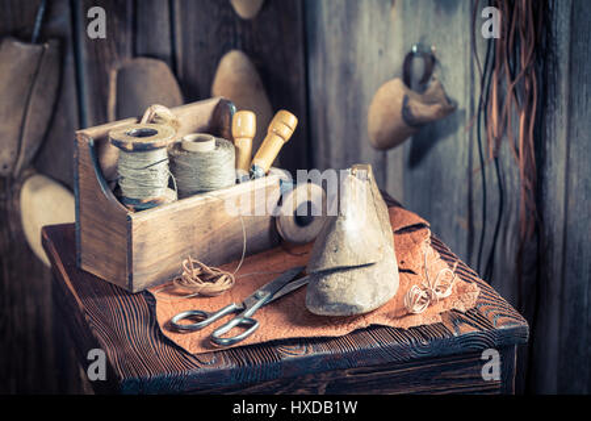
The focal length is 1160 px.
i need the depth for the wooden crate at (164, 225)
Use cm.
It's 125.2 centimetres away.
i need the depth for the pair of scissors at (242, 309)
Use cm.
It's 121.8 centimetres away.
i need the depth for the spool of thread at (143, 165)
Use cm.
It's 123.8 centimetres away.
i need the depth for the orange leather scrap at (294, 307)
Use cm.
It's 122.5 centimetres away.
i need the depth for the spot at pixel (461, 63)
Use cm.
It's 147.7 centimetres away.
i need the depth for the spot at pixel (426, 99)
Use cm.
It's 152.2 centimetres away.
